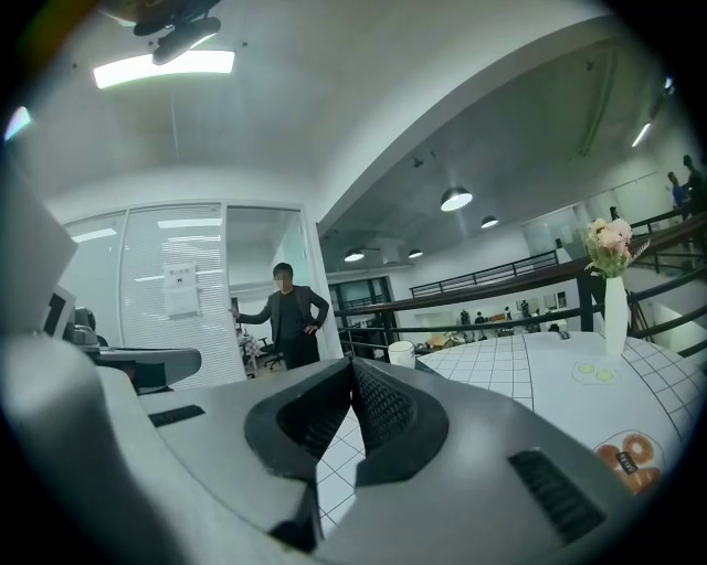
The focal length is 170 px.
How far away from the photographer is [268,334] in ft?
11.824

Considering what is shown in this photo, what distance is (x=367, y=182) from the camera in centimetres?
144.7

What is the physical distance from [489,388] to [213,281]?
1.925 metres

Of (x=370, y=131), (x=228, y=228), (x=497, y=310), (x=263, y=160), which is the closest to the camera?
(x=370, y=131)

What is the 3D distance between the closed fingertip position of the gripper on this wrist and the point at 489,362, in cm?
62.9

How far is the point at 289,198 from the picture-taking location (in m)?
1.874

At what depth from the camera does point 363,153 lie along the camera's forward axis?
1278 millimetres

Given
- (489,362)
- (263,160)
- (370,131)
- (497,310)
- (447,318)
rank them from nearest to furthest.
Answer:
(489,362), (370,131), (263,160), (497,310), (447,318)

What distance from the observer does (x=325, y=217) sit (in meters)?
1.949

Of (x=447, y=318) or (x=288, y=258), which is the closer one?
(x=288, y=258)

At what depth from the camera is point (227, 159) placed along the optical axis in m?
1.472

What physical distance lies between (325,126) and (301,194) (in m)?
1.018

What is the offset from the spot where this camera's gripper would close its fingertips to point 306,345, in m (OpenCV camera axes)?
(-0.426, 0.559, 1.353)

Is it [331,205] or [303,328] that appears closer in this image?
[303,328]

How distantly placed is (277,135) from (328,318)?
101.88 inches

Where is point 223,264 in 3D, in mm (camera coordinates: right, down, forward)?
(-1224, -148, 1348)

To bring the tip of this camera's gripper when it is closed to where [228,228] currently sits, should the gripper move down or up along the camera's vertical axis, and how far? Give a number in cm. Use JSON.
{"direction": "up", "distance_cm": 59.2}

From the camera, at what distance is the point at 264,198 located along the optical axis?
168.9 cm

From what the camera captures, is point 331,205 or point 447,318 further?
point 447,318

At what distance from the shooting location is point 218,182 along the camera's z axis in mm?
1408

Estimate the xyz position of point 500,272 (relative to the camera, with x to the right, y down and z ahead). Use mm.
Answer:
(4840, -260, 4445)

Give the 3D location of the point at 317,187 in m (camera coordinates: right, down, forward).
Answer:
(-0.477, -1.240, 2.040)

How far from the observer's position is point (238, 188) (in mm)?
1532

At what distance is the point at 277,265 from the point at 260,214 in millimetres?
721

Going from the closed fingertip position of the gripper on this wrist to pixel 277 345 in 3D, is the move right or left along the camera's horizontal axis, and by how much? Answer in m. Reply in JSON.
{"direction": "left", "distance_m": 0.695}

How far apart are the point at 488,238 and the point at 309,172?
18.922ft

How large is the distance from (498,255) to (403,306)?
5561 millimetres
